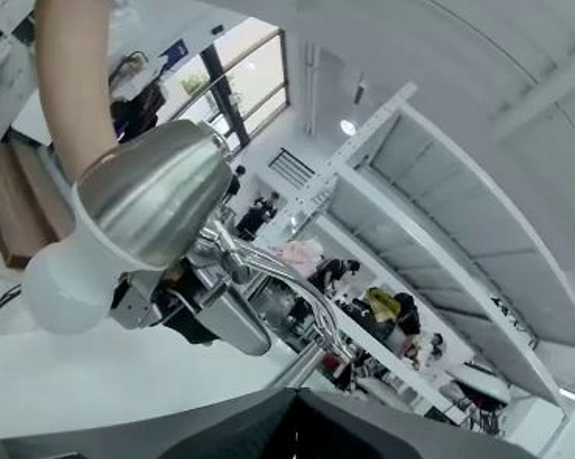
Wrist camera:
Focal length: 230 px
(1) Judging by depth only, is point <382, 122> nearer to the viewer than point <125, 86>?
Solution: Yes.
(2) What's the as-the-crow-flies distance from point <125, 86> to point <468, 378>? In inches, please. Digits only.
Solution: 151.3
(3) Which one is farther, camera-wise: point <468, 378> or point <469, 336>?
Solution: point <469, 336>
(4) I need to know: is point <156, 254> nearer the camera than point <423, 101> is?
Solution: Yes.
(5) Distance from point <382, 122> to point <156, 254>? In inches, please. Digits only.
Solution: 38.1
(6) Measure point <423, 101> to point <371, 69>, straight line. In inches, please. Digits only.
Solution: 18.9
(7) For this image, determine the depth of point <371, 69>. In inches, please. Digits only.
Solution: 66.4
